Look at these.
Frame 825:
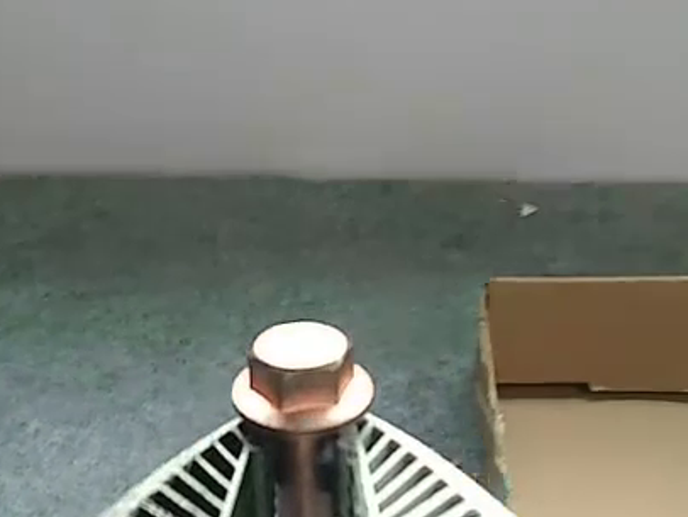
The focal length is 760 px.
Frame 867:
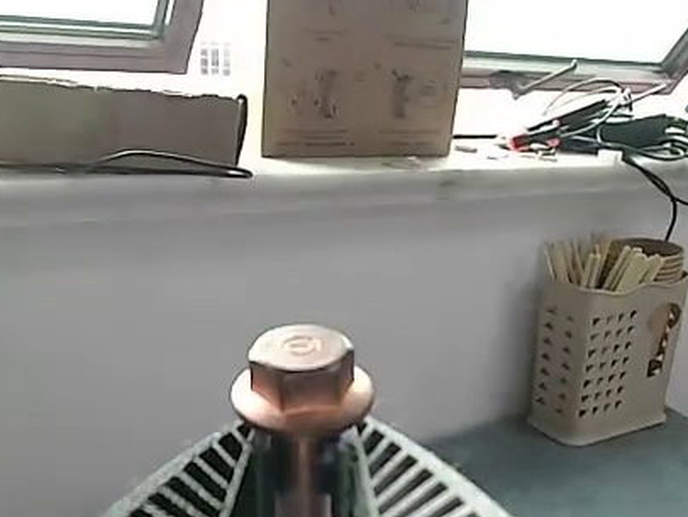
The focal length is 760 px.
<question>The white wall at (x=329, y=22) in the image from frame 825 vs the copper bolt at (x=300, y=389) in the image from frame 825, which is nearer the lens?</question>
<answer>copper bolt</answer>
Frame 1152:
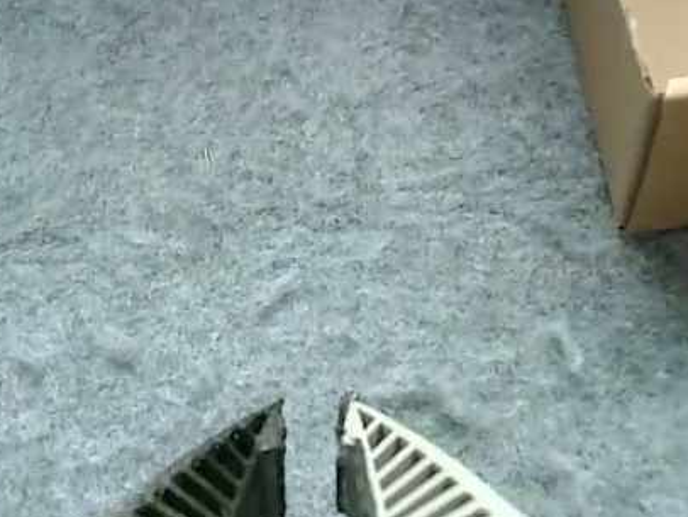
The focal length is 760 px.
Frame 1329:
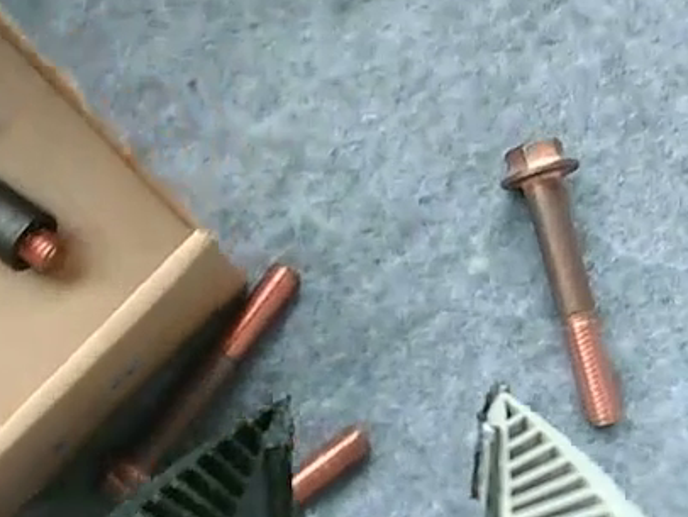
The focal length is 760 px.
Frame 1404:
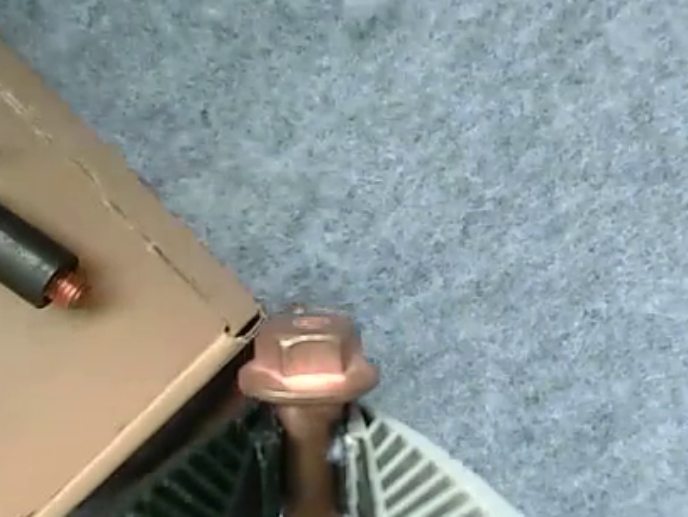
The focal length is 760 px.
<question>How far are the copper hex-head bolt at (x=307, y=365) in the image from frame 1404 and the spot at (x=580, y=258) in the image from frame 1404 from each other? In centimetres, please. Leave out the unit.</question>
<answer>13</answer>
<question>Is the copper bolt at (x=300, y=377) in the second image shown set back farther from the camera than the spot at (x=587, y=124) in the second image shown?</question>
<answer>no</answer>
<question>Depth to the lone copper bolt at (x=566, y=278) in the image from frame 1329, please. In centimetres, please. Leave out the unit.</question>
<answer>20</answer>
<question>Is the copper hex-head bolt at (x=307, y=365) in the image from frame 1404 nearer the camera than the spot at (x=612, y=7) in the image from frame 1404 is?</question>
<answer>yes</answer>
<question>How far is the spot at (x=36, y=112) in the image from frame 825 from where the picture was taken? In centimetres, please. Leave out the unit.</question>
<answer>51</answer>
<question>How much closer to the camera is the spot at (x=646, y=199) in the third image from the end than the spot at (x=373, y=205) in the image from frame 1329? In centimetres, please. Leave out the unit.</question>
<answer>5</answer>
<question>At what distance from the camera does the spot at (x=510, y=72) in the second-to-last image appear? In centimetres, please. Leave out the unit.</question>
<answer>22</answer>
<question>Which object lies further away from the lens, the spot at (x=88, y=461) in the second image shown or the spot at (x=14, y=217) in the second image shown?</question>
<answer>spot at (x=88, y=461) in the second image shown</answer>
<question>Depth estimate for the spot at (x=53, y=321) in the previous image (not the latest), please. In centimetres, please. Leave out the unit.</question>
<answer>21</answer>
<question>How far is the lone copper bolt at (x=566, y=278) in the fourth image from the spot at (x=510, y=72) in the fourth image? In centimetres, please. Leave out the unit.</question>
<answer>6</answer>
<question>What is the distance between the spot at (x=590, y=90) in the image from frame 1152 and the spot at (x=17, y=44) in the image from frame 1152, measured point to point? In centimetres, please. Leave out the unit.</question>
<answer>19</answer>
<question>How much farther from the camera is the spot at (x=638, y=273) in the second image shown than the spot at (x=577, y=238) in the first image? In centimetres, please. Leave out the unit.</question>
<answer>28</answer>
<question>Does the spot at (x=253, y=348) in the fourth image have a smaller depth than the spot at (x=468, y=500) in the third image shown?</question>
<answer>no</answer>
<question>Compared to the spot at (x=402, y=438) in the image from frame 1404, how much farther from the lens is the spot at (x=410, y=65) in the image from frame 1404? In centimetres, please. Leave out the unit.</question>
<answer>10</answer>
